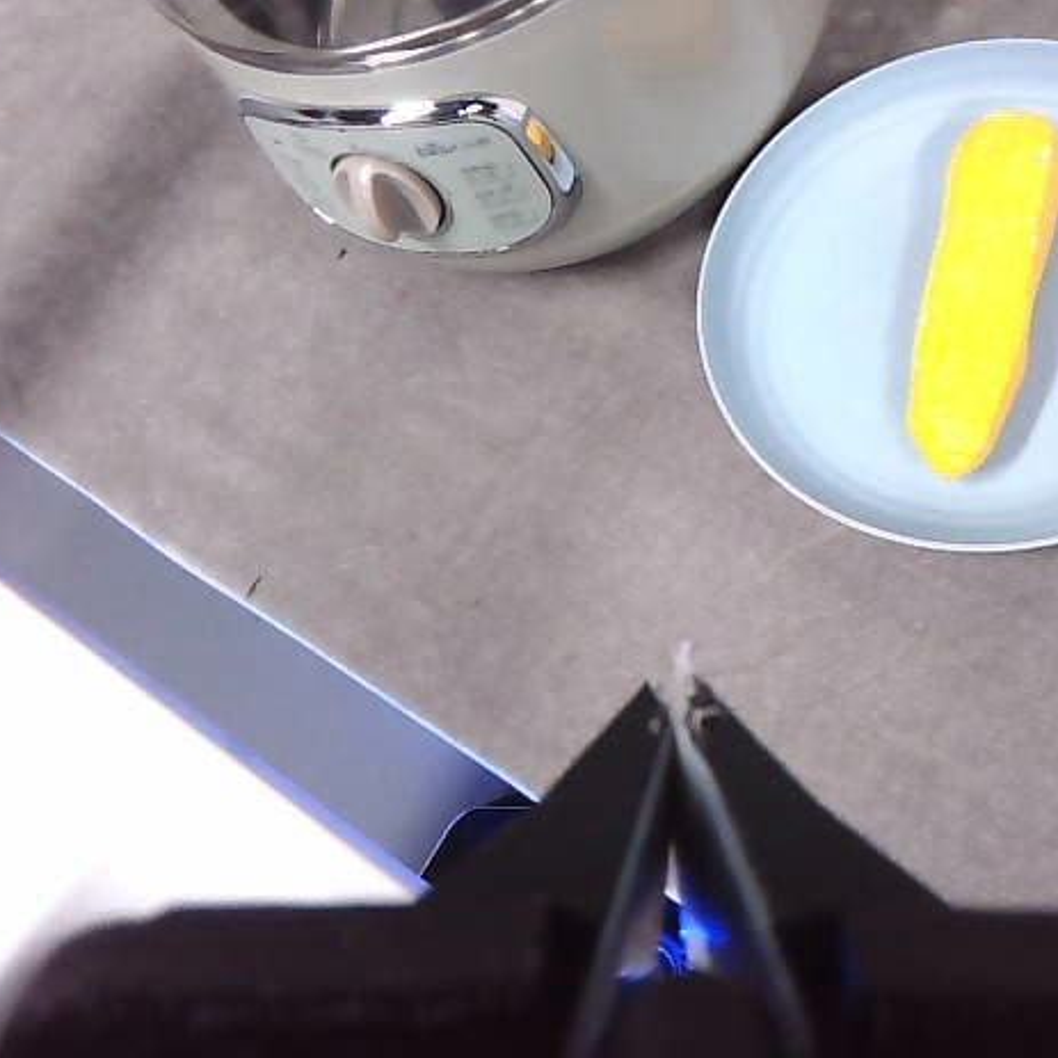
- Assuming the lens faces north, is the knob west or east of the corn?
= west
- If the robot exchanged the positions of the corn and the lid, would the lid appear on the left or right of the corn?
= right
